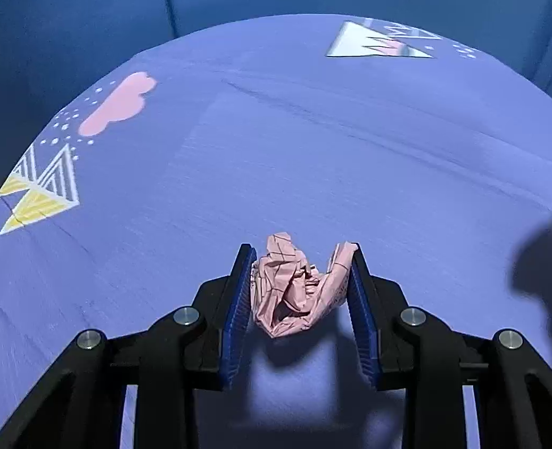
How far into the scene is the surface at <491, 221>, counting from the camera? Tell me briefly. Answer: About 0.176 m from the camera.
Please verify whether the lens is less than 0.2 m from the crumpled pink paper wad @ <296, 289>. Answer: Yes
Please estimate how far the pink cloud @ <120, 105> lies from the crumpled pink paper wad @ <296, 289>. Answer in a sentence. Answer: It comes to 0.225 m.
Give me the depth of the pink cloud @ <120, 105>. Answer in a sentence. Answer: It's about 0.240 m away.
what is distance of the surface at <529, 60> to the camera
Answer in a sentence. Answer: The camera is 0.827 m from the surface at <529, 60>.
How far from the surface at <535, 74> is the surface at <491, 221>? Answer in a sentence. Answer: I get 1.420 m.
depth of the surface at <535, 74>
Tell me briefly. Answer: Approximately 0.980 m.
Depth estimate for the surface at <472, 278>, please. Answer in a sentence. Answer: It's 0.158 m away.
